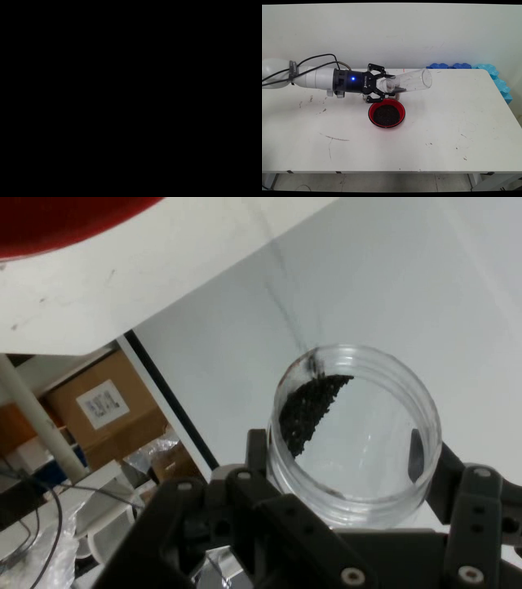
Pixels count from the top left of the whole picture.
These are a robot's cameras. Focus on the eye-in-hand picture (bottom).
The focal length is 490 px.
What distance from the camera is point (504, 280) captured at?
2.982ft

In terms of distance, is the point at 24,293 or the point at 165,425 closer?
the point at 24,293

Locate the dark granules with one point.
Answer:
(310, 409)

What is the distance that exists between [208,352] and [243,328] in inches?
3.78

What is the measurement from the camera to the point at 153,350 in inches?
43.38

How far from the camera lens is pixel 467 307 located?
932mm

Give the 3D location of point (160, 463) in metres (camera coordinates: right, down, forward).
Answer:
(-0.367, 0.256, 1.782)

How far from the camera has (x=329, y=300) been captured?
986 mm

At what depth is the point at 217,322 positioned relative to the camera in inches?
41.70

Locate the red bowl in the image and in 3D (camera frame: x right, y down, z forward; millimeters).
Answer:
(66, 221), at (-86, -75, 219)

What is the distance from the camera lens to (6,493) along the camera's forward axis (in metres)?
1.151

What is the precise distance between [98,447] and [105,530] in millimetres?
998

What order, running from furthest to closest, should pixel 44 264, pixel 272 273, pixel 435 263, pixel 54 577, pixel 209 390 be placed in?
pixel 54 577 > pixel 209 390 > pixel 272 273 > pixel 435 263 > pixel 44 264

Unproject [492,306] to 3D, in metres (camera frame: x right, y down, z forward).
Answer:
(0.427, -0.160, 0.924)

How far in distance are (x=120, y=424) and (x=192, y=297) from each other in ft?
1.319

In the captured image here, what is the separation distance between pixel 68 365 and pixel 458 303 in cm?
83.9

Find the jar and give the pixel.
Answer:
(359, 434)

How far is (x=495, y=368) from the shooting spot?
0.948 m

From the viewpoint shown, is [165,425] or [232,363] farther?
[165,425]

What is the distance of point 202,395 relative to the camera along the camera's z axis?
43.17 inches
